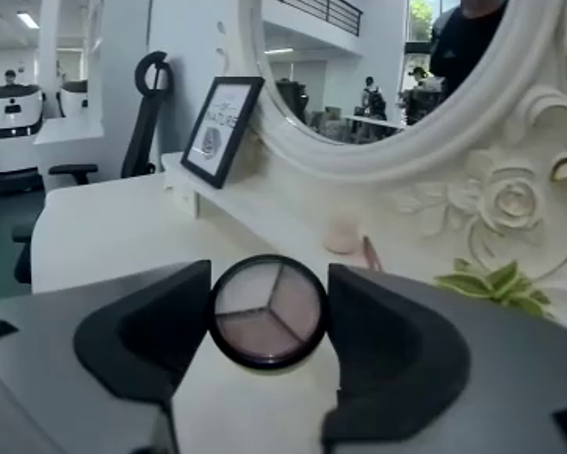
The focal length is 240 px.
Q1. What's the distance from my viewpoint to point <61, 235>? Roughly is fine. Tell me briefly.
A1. Point <61, 235> sits about 35 cm away.

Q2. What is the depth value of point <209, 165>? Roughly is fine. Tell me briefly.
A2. About 40 cm from the camera.

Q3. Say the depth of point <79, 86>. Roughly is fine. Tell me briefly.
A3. It's about 162 cm away.

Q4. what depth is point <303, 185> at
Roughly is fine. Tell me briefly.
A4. The depth is 38 cm.

